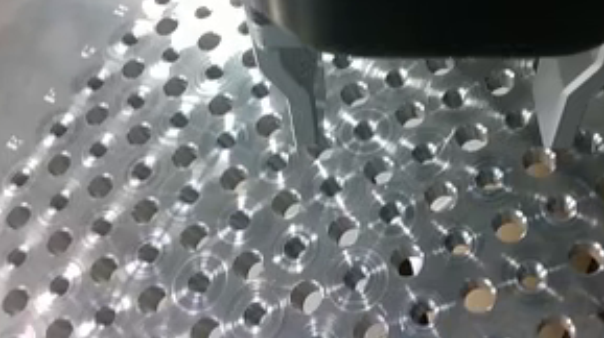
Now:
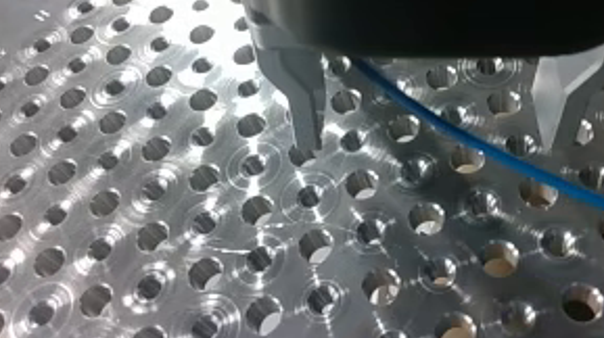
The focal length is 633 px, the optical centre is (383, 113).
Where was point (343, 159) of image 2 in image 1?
[358, 148]
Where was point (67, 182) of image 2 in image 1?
[107, 195]
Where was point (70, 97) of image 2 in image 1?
[94, 114]
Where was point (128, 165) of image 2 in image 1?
[161, 173]
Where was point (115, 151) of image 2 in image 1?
[147, 161]
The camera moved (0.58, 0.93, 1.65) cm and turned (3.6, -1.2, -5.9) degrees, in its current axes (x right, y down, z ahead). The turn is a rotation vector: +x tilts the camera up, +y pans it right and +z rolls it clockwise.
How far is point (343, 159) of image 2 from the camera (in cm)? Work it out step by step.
Same point in image 1: (358, 148)
Lens distortion: small
With the camera's turn undone = (358, 148) rotated by (-3.6, 1.2, 5.9) degrees = (366, 186)
Parallax in y = 186 - 159 = 27 px
Pixels from centre = 186 - 113 = 73 px
Depth = (focal length * move down - pixels from centre * move ahead) / parallax = (633 * 0.93 - 73 * 1.65) / 27 = (588.69 - 120.45) / 27 = 468.24 / 27 = 17.3 cm
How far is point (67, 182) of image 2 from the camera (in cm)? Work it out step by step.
Same point in image 1: (107, 195)
Lens distortion: small
With the camera's turn undone = (107, 195) rotated by (-3.6, 1.2, 5.9) degrees = (111, 207)
Parallax in x = 111 - 67 = 44 px
Pixels from centre = 111 - 383 = -272 px
Depth = (focal length * move right - pixels from centre * move ahead) / parallax = (633 * 0.58 - (-272) * 1.65) / 44 = (367.14 - (-448.8)) / 44 = 815.94 / 44 = 18.5 cm
